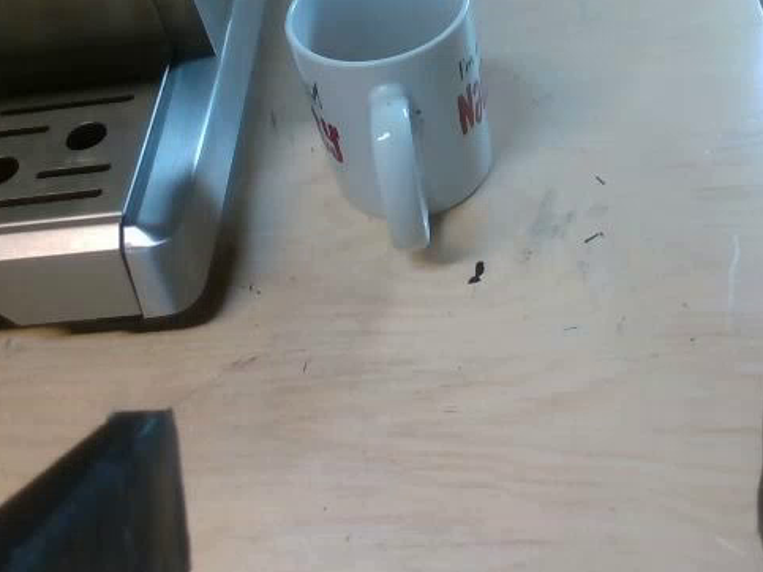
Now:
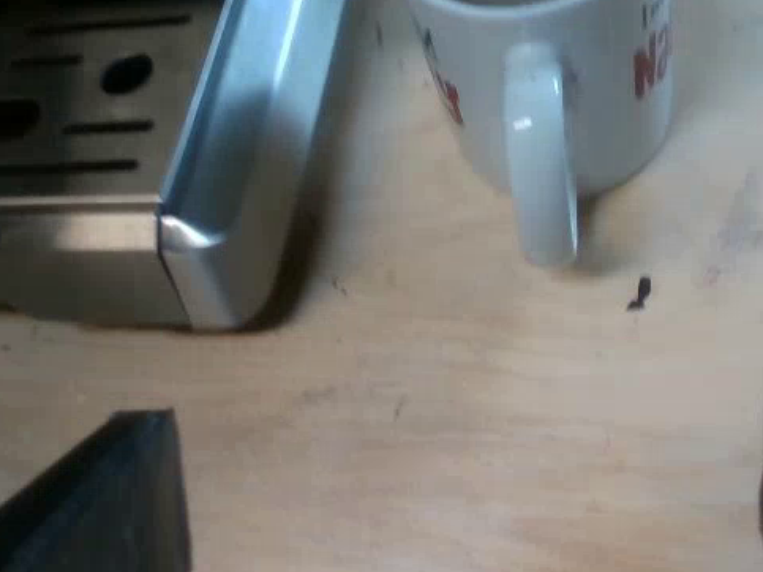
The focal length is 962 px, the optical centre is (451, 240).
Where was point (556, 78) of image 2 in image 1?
[405, 107]
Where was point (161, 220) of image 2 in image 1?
[123, 228]
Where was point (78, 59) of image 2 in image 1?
[45, 129]
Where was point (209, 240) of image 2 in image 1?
[160, 241]
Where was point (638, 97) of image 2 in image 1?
[464, 133]
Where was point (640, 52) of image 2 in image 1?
[461, 98]
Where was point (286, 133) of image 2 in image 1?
[211, 177]
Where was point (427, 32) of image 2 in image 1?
[314, 86]
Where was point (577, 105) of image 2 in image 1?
[422, 136]
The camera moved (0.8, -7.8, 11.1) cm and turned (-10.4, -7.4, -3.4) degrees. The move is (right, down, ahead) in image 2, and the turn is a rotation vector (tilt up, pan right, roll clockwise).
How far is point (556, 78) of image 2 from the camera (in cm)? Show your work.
Same point in image 1: (405, 107)
Lens distortion: small
Corrected for the turn = (405, 107) rotated by (10.4, 7.4, 3.4) degrees = (544, -77)
Shift in y = -77 - 78 = -155 px
Pixels from centre = -77 - 240 = -317 px
Depth = (focal length * move down - pixels from centre * move ahead) / shift = (962 * (-7.8) - (-317) * 11.1) / (-155) = (-7503.6 - (-3518.7)) / (-155) = -3984.9 / (-155) = 25.7 cm
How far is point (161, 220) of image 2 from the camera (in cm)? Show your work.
Same point in image 1: (123, 228)
Lens distortion: small
Corrected for the turn = (123, 228) rotated by (10.4, 7.4, 3.4) degrees = (258, 39)
Shift in y = 39 - 220 = -181 px
Pixels from centre = 39 - 240 = -201 px
Depth = (focal length * move down - pixels from centre * move ahead) / shift = (962 * (-7.8) - (-201) * 11.1) / (-181) = (-7503.6 - (-2231.1)) / (-181) = -5272.5 / (-181) = 29.1 cm
